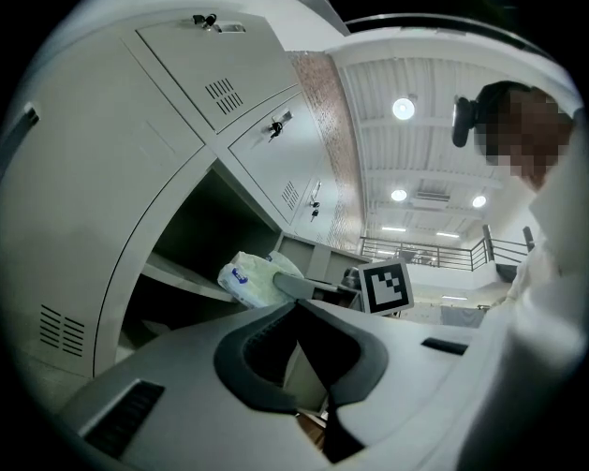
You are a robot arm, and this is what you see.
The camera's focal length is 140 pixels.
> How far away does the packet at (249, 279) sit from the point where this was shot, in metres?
0.208
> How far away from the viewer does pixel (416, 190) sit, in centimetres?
376.3
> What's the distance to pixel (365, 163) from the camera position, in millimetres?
3835
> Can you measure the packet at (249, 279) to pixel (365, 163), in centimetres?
486.6
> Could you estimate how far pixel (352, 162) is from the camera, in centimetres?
291.4
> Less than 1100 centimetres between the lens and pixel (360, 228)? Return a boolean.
true
